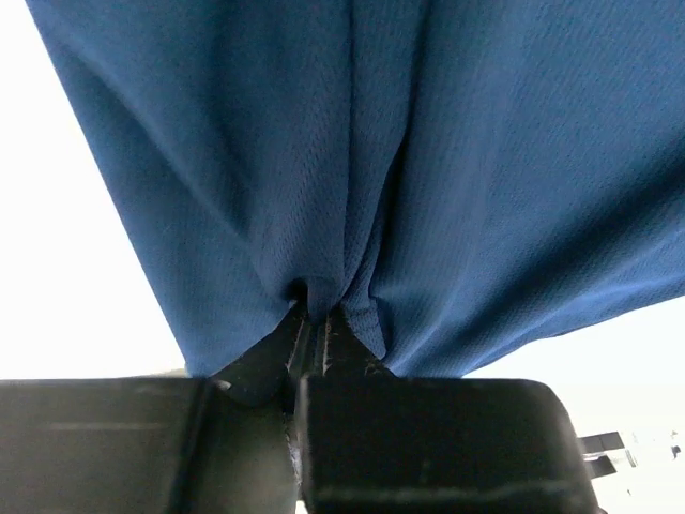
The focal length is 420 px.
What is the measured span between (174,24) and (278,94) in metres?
0.02

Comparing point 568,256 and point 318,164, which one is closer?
point 318,164

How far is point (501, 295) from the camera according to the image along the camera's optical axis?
15.0cm

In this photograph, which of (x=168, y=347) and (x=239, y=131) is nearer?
(x=239, y=131)

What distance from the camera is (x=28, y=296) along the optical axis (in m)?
0.13

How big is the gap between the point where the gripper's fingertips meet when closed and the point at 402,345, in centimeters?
3.6

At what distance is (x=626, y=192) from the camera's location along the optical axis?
112 millimetres

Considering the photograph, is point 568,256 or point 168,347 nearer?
point 568,256

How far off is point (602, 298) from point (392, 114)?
117mm

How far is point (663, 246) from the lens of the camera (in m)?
0.12

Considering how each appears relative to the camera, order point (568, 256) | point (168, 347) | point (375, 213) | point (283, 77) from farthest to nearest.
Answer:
point (168, 347) > point (568, 256) > point (375, 213) > point (283, 77)

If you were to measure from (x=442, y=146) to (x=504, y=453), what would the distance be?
0.241 feet

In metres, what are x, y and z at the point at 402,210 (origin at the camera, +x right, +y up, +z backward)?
(0.017, 0.013, -0.106)

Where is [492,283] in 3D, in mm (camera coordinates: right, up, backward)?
(55, -8, -146)

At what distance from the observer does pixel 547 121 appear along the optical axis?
95 mm

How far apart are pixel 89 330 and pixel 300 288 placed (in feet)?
0.29

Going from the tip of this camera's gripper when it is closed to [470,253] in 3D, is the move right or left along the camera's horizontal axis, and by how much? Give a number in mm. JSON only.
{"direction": "right", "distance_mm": 46}

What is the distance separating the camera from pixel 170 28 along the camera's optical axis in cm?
7.0

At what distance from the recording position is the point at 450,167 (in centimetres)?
9.6

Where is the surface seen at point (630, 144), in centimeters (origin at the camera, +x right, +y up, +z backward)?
(7.2, 2.9, -10.1)

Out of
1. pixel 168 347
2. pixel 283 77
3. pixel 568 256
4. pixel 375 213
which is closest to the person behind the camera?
pixel 283 77

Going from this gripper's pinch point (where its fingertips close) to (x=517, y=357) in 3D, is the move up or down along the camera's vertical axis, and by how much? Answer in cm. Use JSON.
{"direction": "down", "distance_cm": 3.7}

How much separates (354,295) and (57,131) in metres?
0.09

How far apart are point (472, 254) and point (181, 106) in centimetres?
9.0

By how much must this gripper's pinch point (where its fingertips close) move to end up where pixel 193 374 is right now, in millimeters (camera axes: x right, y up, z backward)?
(-56, -33, -33)

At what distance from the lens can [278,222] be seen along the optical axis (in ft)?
0.35

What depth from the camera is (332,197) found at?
100 millimetres
